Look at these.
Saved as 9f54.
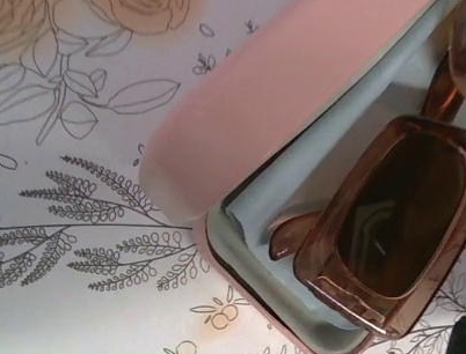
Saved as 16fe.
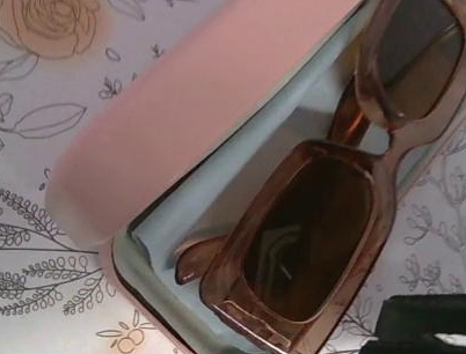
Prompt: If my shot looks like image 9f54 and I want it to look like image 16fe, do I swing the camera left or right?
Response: right

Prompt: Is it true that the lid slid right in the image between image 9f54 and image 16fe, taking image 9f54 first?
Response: no

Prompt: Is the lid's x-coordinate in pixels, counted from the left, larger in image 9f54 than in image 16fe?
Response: yes

